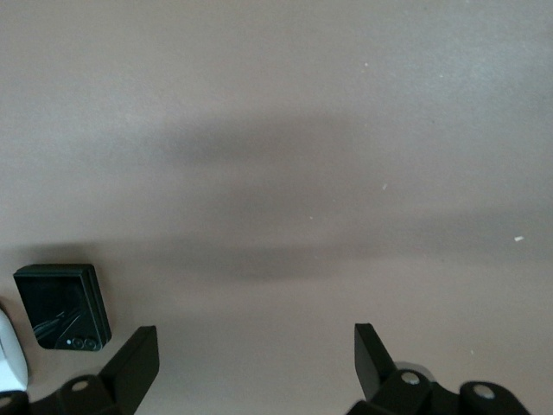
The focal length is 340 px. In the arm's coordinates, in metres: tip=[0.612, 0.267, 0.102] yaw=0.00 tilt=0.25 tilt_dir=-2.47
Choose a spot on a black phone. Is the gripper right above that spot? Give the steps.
Black phone: pixel (60, 293)
Spot straight below the gripper: (289, 250)
Error right in the image ≈ -0.205 m
Error up in the image ≈ -0.049 m
Image right, in the arm's axes = (cos(yaw), sin(yaw)) = (cos(0.00), sin(0.00)) = (1.000, 0.000)
Image up, in the arm's axes = (-sin(yaw), cos(yaw)) = (0.000, 1.000)
Move = error right × image right + error up × image up = -0.205 × (1.000, 0.000) + (-0.049) × (0.000, 1.000) = (-0.205, -0.049) m
Goal = tip + move = (0.612, 0.267) + (-0.205, -0.049) = (0.407, 0.218) m
Distance to move = √((-0.205)² + (-0.049)²) = 0.211 m
Lined up (within 0.02 m)? 0.211 ≥ 0.02, so no
